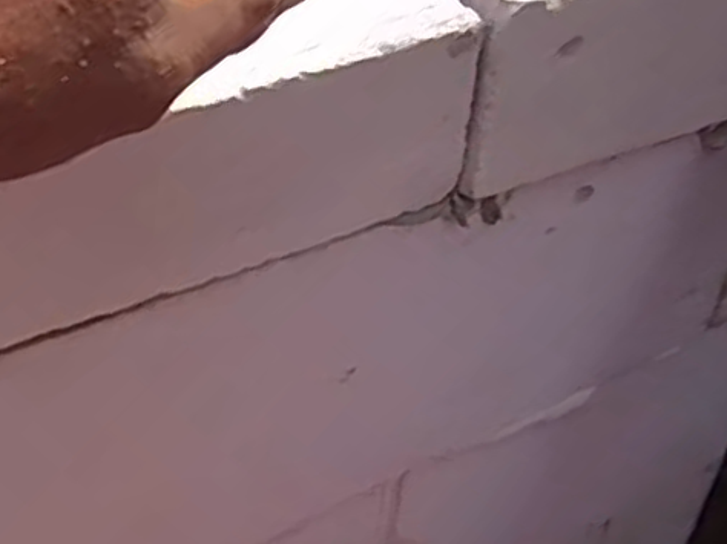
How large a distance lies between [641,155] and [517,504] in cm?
29.5

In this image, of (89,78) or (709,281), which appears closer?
(89,78)

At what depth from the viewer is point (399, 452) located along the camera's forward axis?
1.991ft

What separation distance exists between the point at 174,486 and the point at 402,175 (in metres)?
0.218

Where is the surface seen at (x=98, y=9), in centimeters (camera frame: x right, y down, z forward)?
(-4.7, -4.6, 17.8)

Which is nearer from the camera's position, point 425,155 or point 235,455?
point 425,155

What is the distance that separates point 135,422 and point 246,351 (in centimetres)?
7.1

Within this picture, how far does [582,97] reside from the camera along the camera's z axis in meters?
0.490

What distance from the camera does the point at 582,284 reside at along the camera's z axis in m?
0.614

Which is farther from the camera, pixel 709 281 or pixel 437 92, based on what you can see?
pixel 709 281

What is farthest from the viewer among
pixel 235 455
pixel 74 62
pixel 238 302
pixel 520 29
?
pixel 235 455

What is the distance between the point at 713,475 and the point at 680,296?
0.943ft

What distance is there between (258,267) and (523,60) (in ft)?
0.494

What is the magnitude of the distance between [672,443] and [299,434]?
1.286 feet

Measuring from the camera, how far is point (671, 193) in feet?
1.974

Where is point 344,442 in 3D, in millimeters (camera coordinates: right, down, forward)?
(-11, 93, 571)

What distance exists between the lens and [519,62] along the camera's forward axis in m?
0.457

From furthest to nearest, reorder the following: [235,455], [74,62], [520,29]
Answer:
[235,455], [520,29], [74,62]

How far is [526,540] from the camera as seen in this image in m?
0.766

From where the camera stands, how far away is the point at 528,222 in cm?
53.8

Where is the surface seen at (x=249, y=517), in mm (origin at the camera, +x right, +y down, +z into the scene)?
(-64, 136, 582)

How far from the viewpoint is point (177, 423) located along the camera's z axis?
1.768 feet

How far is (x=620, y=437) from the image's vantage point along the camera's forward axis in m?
0.767
